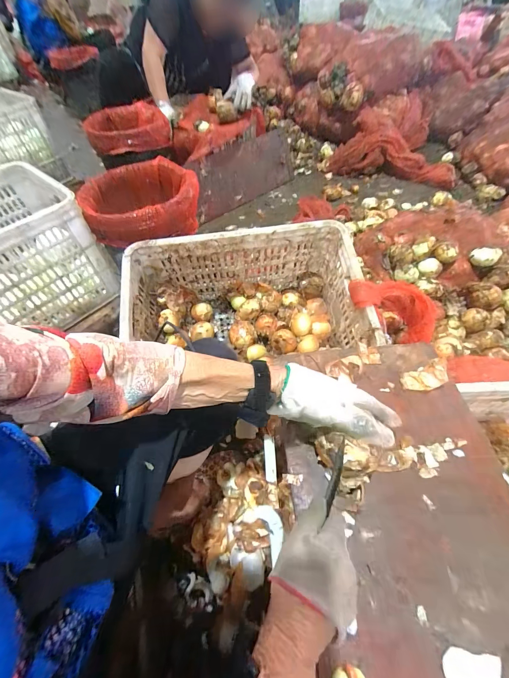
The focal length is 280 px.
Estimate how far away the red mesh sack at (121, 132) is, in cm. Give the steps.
Endpoints: (87, 138), (168, 121)
True size ≈ 32.9 cm
Apparent size = sqrt((168 - 87)^2 + (138 - 121)^2) = 83 px
Distance = focal length * true size / apparent size = 280 * 32.9 / 83 = 111.0 cm
